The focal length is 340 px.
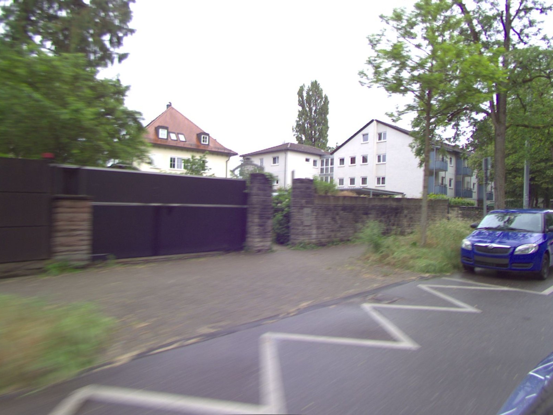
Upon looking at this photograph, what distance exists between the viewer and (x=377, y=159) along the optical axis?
45097 millimetres

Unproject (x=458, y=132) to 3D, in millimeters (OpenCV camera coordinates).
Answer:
(8332, -3307, 16017)

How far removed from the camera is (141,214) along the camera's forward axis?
8.10 meters

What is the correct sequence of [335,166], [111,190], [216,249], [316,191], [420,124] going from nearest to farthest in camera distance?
1. [111,190]
2. [216,249]
3. [316,191]
4. [420,124]
5. [335,166]

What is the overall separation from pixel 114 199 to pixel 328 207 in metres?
6.99

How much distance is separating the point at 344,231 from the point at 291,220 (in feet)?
7.41

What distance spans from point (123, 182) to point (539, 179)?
37996 millimetres

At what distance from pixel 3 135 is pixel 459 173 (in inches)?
1893

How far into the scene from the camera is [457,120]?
1621 cm

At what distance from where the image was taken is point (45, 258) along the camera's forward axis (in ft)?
21.2

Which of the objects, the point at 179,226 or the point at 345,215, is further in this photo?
the point at 345,215

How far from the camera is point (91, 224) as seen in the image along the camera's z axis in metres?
7.38

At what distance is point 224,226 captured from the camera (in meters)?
9.67

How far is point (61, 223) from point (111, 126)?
5.10 meters

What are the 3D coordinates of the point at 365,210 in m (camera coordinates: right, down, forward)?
(3.46, 0.11, 13.44)

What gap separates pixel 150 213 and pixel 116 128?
4.19 m

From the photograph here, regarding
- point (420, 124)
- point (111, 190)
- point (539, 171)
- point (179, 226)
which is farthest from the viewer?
point (539, 171)

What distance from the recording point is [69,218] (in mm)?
6641

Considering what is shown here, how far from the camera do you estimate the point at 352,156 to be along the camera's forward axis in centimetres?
4731

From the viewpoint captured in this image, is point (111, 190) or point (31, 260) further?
point (111, 190)

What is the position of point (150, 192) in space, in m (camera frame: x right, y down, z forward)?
(-3.07, -0.35, 8.22)

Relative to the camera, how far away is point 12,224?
239 inches

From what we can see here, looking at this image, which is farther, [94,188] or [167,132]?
[167,132]
